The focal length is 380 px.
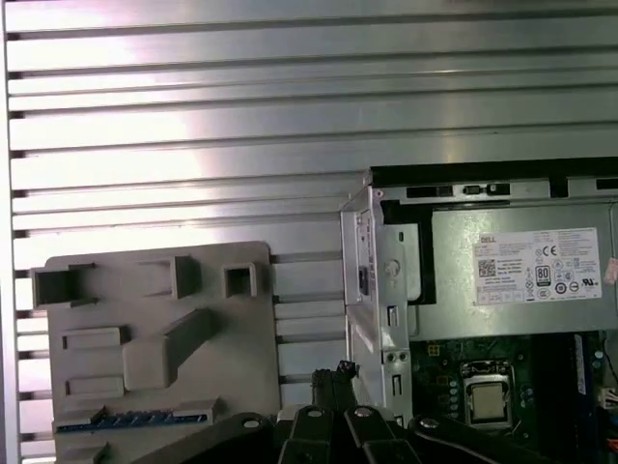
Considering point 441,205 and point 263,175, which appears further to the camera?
point 263,175

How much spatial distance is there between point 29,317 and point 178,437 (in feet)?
0.623

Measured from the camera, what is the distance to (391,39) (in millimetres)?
387

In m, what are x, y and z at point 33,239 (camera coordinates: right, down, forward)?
(-0.273, 0.002, 0.376)

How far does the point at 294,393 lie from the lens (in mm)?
376

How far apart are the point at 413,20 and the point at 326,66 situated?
0.101 m

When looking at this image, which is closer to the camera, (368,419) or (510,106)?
(368,419)

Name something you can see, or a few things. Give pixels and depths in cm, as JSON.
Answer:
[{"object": "grey tray", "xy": [241, 388], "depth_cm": 36.9}]

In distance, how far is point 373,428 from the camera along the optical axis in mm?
107

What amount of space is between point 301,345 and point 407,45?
1.052 feet

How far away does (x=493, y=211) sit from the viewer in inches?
8.88

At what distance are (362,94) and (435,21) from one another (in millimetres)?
108

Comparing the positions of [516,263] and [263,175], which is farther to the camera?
[263,175]

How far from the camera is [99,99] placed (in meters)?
0.382

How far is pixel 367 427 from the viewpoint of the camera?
0.353ft

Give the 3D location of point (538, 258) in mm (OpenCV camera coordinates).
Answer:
(138, 13, 226)

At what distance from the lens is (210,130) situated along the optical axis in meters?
0.383

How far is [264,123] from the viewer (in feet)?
1.258
